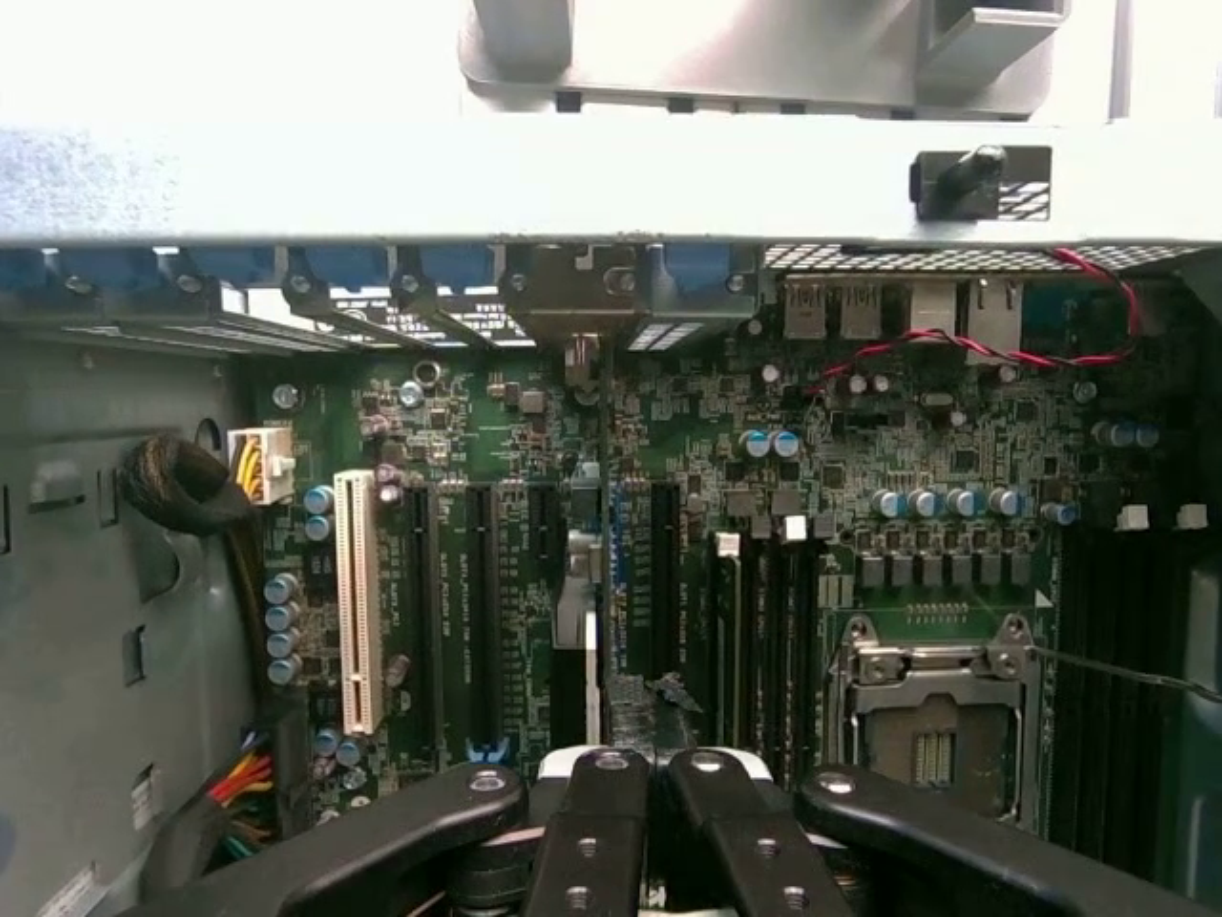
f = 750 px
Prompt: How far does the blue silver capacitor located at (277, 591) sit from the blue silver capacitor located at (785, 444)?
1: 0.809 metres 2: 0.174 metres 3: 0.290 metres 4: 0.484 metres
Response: 2

